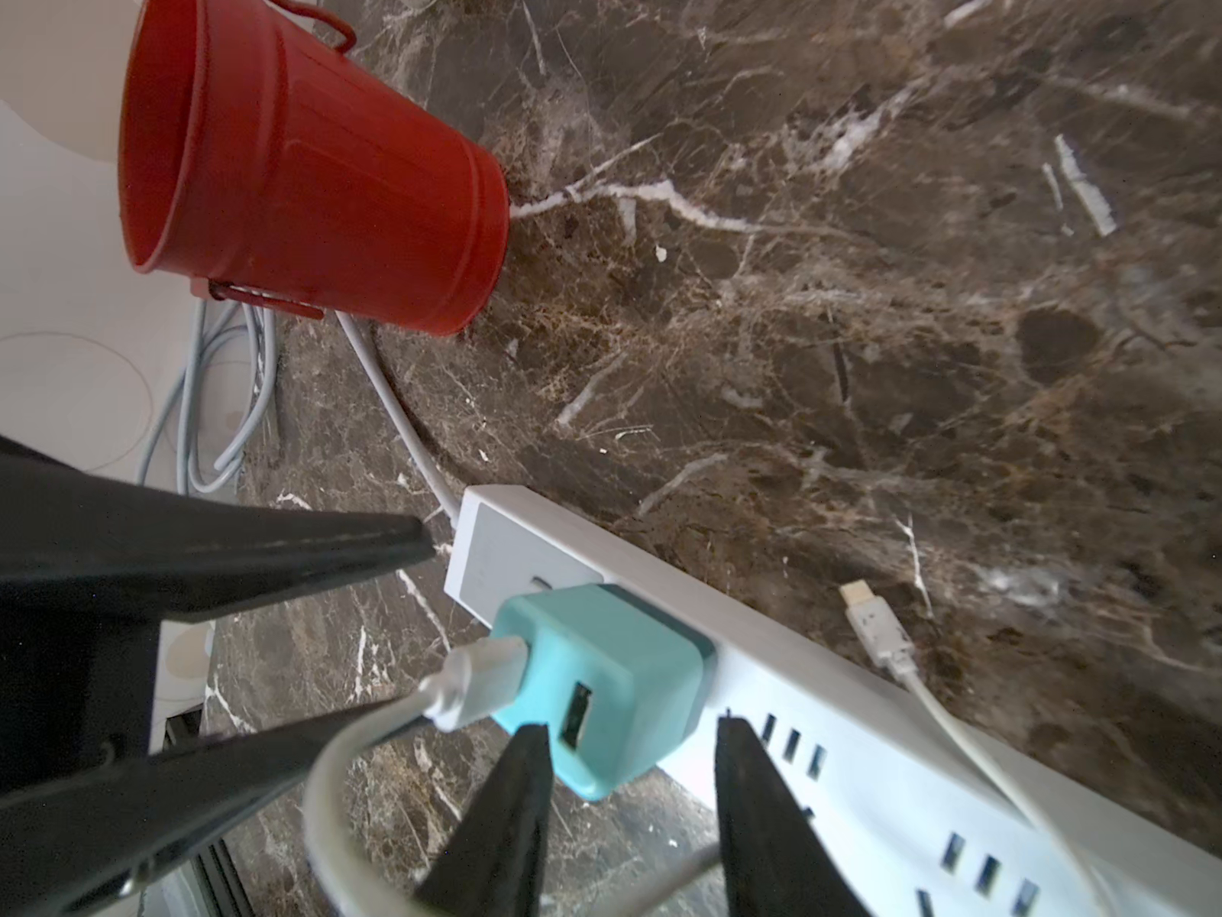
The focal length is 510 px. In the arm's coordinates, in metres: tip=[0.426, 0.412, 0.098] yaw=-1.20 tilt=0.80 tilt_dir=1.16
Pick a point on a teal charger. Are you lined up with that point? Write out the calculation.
Teal charger: pixel (616, 659)
Spot straight below the gripper: (743, 677)
Offset right in the image ≈ -0.012 m
Offset up in the image ≈ 0.011 m
Image right, in the arm's axes = (cos(yaw), sin(yaw)) = (cos(-1.20), sin(-1.20)) = (0.362, -0.932)
Image up, in the arm's axes = (-sin(yaw), cos(yaw)) = (0.932, 0.362)
Move = offset right × image right + offset up × image up = -0.012 × (0.362, -0.932) + 0.011 × (0.932, 0.362) = (0.006, 0.015) m
Goal = tip + move = (0.426, 0.412) + (0.006, 0.015) = (0.432, 0.427) m
Length of the move = √(0.006² + 0.015²) = 0.016 m
Lined up (within 0.02 m)? 0.016 < 0.02, so yes
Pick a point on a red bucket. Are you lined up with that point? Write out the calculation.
Red bucket: pixel (315, 173)
Spot straight below the gripper: (743, 677)
Offset right in the image ≈ -0.131 m
Offset up in the image ≈ 0.145 m
Image right, in the arm's axes = (cos(yaw), sin(yaw)) = (cos(-1.20), sin(-1.20)) = (0.362, -0.932)
Image up, in the arm's axes = (-sin(yaw), cos(yaw)) = (0.932, 0.362)
Move = offset right × image right + offset up × image up = -0.131 × (0.362, -0.932) + 0.145 × (0.932, 0.362) = (0.088, 0.175) m
Goal = tip + move = (0.426, 0.412) + (0.088, 0.175) = (0.514, 0.587) m
Length of the move = √(0.088² + 0.175²) = 0.196 m
Lined up (within 0.02 m)? 0.196 ≥ 0.02, so no
